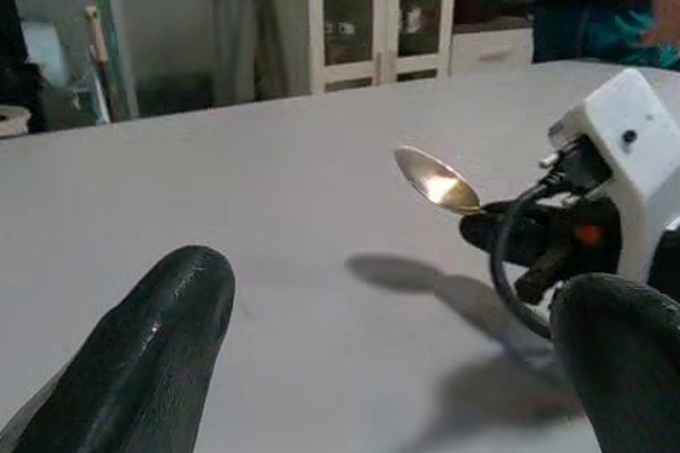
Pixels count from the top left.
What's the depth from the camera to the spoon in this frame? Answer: Roughly 34.6 cm from the viewpoint.
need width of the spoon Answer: I'd estimate 2.4 cm.
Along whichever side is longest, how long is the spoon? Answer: I'd put the spoon at 6.3 cm.
